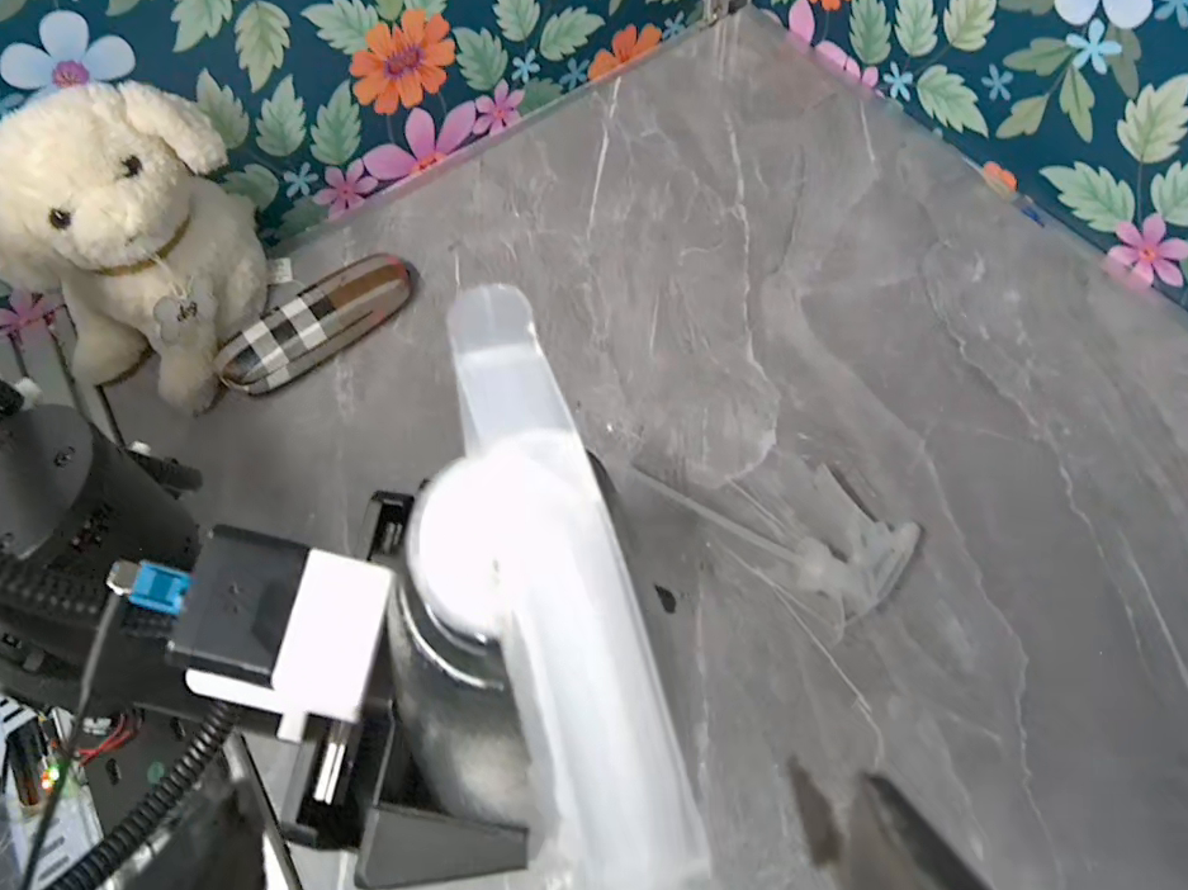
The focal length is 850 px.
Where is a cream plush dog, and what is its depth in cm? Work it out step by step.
Position in the image: (108, 216)
Edges: (29, 104), (218, 344)
Span in pixels = sqrt((218 - 29)^2 + (344 - 104)^2) = 305 px
Real span: about 20.1 cm
Depth = focal length * real span / span in pixels = 850 * 20.1 / 305 = 56.0 cm
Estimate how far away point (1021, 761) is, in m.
0.489
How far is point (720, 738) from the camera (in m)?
0.508
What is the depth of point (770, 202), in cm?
74.9
